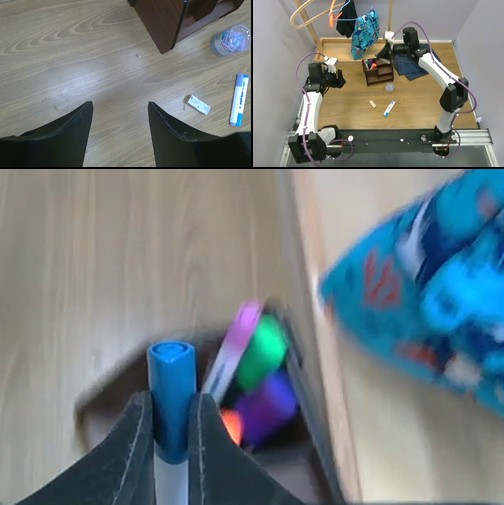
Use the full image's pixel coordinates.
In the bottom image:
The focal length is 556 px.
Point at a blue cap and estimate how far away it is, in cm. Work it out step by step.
Pixel: (171, 371)
Opposite edges: (173, 340), (173, 463)
Span in the image = 463 - 340 = 123 px
True span ~ 3.1 cm
Depth = focal length * true span / span in the image = 556 * 3.1 / 123 = 14.0 cm
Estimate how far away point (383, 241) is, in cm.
37.1
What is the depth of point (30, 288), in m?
0.47
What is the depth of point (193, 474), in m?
0.09
